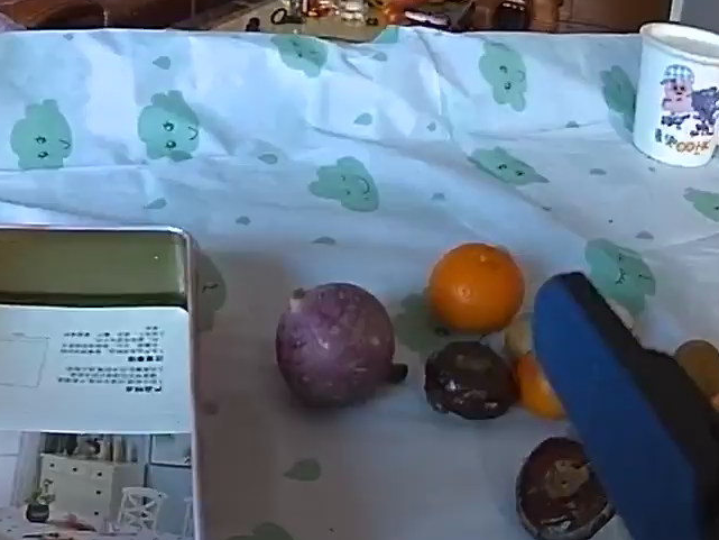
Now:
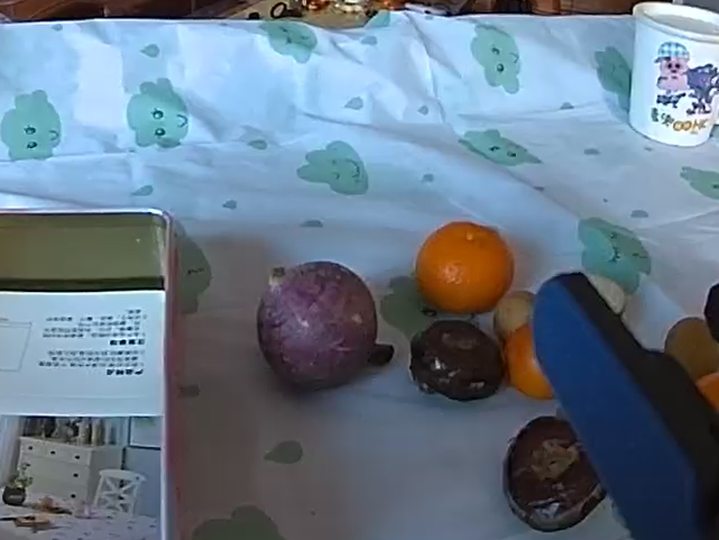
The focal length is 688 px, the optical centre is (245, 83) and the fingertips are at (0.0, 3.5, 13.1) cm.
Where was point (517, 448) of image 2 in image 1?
[529, 467]
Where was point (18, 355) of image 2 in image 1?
[36, 370]
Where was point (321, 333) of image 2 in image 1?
[341, 355]
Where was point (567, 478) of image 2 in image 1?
[578, 498]
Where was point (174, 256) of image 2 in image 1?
[194, 275]
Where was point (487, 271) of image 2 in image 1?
[498, 292]
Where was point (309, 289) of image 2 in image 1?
[329, 311]
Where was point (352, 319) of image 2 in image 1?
[371, 341]
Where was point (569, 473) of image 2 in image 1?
[580, 492]
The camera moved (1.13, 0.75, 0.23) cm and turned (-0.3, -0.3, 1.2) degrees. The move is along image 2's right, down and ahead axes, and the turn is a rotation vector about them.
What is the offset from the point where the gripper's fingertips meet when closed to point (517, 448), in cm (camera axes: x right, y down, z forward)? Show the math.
Same point in image 1: (529, 467)
Lens distortion: too large to triangulate
Depth ≈ 19.3 cm
Right of the camera ≈ 9.1 cm
Down from the camera ≈ 12.2 cm
From the fingertips = (right, down, depth) − fingertips = (9.1, 12.2, 19.3) − (0.0, 3.5, 13.1) = (9.1, 8.7, 6.2) cm
If I closed now, would that point be between the fingertips? no
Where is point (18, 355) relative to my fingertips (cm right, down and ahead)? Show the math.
Same point in image 1: (36, 370)
Lens distortion: too large to triangulate
Depth ≈ 26.3 cm
Right of the camera ≈ -9.6 cm
Down from the camera ≈ 11.5 cm
From the fingertips = (right, down, depth) − fingertips = (-9.6, 11.5, 26.3) − (0.0, 3.5, 13.1) = (-9.6, 8.0, 13.2) cm
If I closed now, would that point be between the fingertips? no
